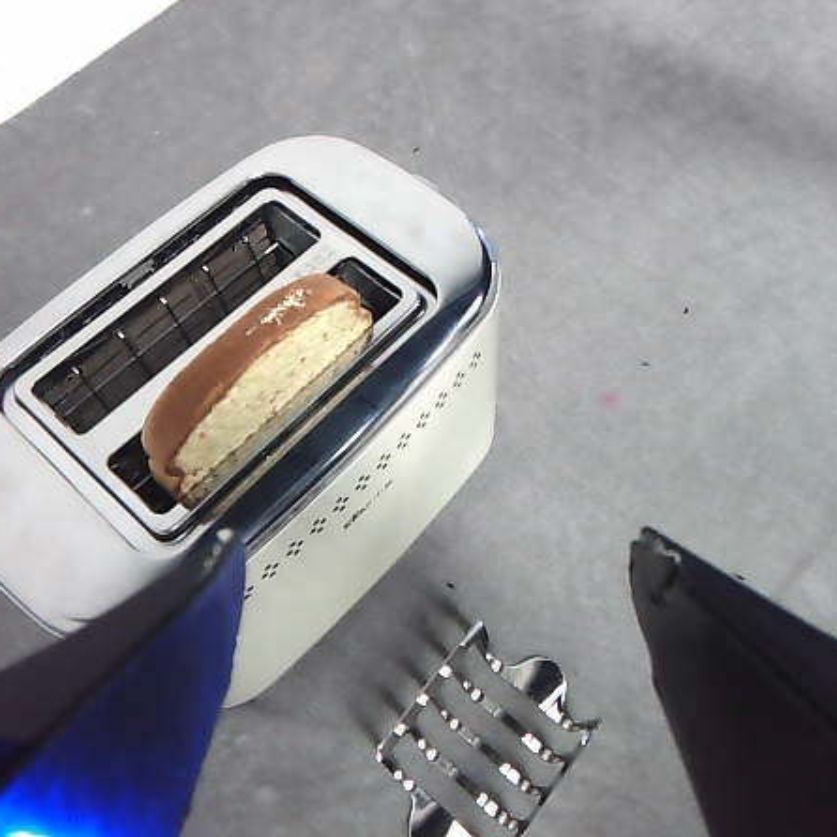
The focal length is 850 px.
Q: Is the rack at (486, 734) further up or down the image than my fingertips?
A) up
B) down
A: B
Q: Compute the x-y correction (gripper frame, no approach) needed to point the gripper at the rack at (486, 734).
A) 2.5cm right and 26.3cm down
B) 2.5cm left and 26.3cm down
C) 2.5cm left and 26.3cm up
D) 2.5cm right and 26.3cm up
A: A
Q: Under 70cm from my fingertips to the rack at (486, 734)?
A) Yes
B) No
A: A
